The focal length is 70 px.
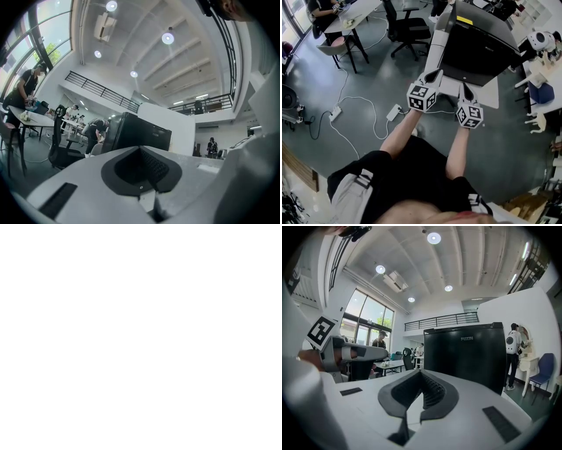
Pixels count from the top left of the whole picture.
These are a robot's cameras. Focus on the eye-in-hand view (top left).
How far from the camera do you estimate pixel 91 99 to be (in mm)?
3840

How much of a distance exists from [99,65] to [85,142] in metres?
5.712

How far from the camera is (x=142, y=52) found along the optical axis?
3.739 m

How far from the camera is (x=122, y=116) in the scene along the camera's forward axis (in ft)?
1.058

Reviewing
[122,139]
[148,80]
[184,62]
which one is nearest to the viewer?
[122,139]

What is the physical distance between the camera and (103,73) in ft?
14.479

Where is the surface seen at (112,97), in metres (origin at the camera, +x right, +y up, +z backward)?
(-2.007, 1.160, -4.612)

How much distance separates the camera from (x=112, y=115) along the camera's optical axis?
19.009ft

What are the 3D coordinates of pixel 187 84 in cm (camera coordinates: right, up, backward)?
(434.1, 257.1, -494.4)

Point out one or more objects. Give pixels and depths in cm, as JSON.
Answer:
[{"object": "fridge", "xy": [135, 134], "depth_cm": 31.8}]

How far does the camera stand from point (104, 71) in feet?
14.668

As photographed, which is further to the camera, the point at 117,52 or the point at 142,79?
the point at 142,79

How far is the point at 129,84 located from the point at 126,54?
8.101ft

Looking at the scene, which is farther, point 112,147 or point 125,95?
point 125,95

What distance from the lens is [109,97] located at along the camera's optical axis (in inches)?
178.31

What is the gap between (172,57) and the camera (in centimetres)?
348.2

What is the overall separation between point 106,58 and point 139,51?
281.9 centimetres

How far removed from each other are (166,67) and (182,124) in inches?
182.32
